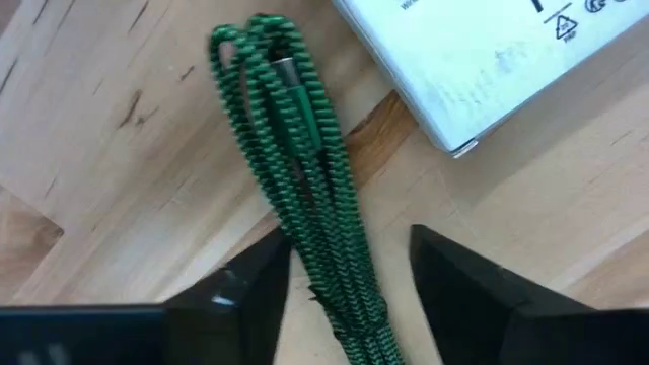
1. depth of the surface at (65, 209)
10.7 cm
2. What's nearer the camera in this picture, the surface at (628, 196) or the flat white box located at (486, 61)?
the flat white box located at (486, 61)
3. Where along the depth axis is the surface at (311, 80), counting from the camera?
8.3 cm
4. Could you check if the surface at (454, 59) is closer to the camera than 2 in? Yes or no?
no
